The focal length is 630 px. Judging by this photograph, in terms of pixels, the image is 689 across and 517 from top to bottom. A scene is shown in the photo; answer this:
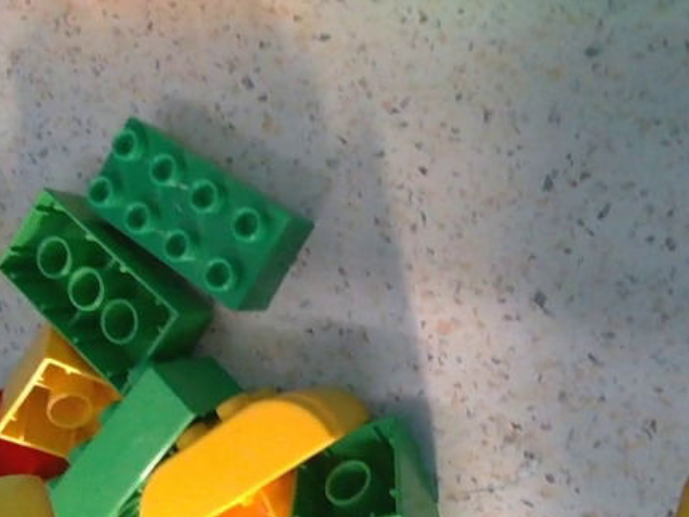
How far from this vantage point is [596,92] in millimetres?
166

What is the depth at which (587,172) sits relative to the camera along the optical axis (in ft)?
0.54

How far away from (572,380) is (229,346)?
0.10 m

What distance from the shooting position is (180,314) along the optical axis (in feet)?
0.58

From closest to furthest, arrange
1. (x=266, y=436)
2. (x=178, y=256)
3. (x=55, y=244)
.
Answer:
1. (x=266, y=436)
2. (x=178, y=256)
3. (x=55, y=244)

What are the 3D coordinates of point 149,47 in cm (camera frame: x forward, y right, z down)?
(21.5, -6.6, -7.2)

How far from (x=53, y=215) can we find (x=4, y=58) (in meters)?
0.08

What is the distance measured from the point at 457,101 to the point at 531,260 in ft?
0.16

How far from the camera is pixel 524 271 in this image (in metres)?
0.17

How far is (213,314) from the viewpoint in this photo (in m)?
0.20

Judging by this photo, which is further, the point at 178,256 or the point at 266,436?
the point at 178,256

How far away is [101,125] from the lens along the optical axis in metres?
0.22

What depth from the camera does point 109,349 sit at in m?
0.19

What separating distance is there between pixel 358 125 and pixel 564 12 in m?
0.07

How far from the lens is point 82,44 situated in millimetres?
225

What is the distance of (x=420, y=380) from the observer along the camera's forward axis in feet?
0.58

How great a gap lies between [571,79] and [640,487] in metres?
0.11

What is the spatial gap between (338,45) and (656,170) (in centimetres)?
9.7

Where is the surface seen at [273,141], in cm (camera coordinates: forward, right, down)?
(19.7, -2.2, -3.6)

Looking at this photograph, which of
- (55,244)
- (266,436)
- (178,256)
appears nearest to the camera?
(266,436)

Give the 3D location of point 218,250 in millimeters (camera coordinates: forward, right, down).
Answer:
(179, -36, -2)
